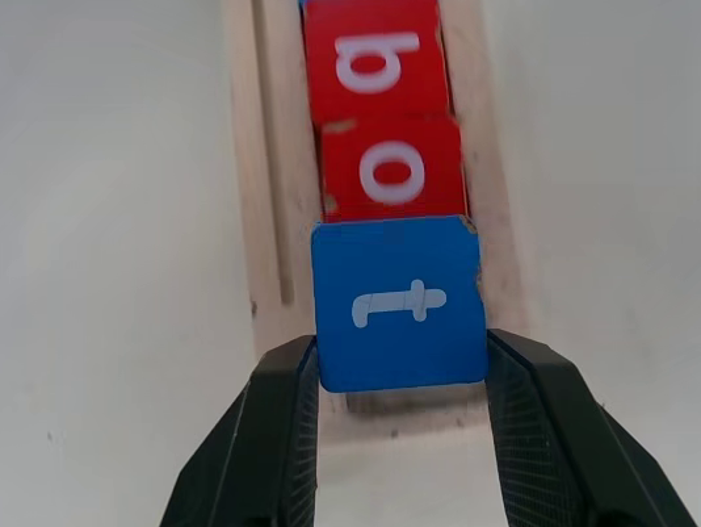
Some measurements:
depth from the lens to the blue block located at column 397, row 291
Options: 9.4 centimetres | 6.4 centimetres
9.4 centimetres
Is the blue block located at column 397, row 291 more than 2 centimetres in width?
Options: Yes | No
Yes
